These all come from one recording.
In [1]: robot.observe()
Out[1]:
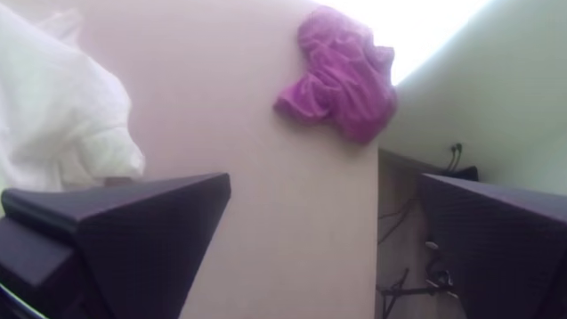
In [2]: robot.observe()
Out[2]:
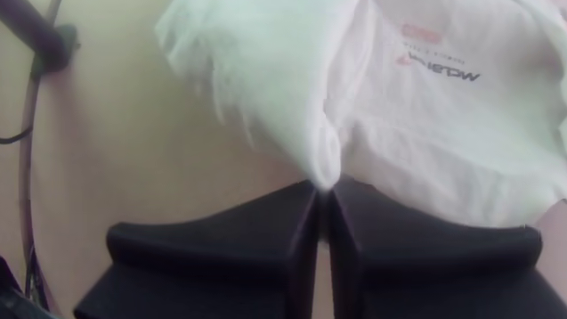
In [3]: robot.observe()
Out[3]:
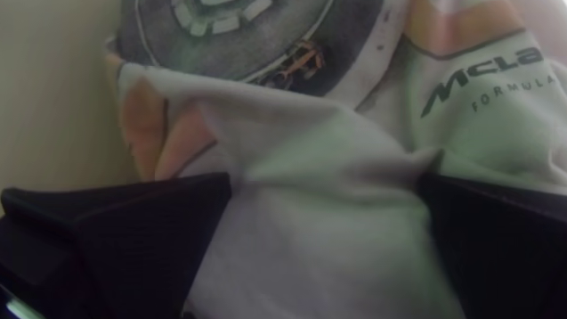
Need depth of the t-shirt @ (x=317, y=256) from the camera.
8.9 centimeters

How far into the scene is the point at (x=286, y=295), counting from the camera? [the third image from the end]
35.2 centimeters

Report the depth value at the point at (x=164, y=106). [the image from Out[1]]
38.4 centimeters

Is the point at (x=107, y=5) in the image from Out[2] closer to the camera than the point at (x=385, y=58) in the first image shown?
Yep

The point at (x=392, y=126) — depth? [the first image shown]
132.2 centimeters

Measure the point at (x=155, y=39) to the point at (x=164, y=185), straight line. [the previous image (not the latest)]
11.4 centimeters

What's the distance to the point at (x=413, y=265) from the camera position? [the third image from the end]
140.0 centimeters

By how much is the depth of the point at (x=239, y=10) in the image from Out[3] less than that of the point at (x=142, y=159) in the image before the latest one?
10.2 centimeters

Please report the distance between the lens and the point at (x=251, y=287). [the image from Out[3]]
9.2 centimeters

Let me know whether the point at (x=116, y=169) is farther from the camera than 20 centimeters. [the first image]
Yep

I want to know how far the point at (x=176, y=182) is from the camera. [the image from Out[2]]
19.9 centimeters

